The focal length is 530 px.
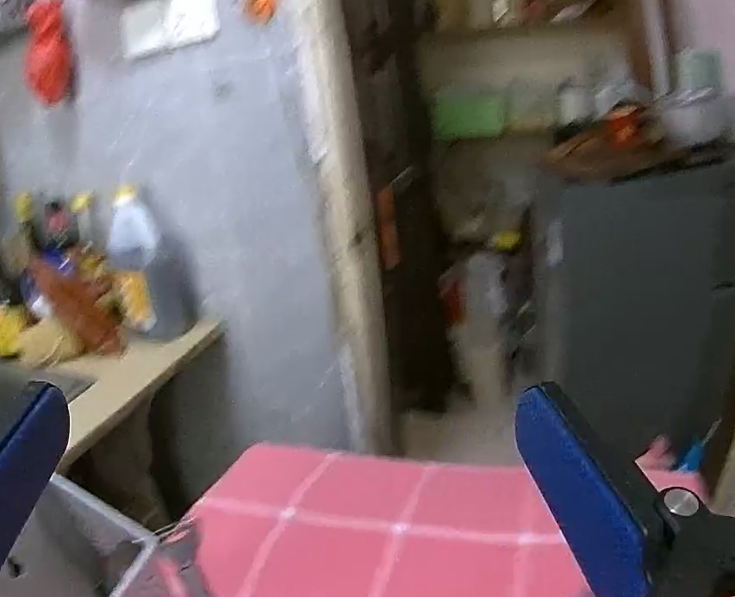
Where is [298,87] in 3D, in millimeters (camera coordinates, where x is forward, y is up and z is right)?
(698, 294, -92)

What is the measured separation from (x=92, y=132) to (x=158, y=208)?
0.625 feet

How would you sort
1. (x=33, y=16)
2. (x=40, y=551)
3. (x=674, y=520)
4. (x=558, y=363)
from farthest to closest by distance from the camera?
(x=558, y=363)
(x=33, y=16)
(x=40, y=551)
(x=674, y=520)

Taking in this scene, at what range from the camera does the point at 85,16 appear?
0.72 metres

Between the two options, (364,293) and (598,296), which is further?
(598,296)

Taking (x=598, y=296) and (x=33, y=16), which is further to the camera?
(x=598, y=296)

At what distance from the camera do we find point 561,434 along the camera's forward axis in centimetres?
9.2

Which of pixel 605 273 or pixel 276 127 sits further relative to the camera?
pixel 605 273

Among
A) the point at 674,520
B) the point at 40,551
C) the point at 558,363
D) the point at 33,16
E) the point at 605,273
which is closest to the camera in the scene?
the point at 674,520

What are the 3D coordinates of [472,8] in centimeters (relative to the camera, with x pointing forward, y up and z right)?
(176.8, 107.1, 43.3)

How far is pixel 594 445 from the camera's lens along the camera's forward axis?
8.7 cm

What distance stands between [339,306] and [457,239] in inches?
49.81

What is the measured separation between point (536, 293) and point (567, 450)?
151.1 centimetres

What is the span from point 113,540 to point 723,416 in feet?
3.34

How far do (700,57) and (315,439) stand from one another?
1306 mm

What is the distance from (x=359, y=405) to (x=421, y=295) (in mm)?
791

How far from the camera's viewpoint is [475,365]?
175.4 cm

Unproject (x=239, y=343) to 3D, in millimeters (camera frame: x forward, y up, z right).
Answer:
(889, -79, -215)

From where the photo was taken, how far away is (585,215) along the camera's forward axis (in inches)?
39.55

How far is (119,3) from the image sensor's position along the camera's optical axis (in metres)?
0.70

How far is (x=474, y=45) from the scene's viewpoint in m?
1.82

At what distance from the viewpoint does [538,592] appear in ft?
1.08

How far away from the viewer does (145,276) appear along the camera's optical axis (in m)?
0.77
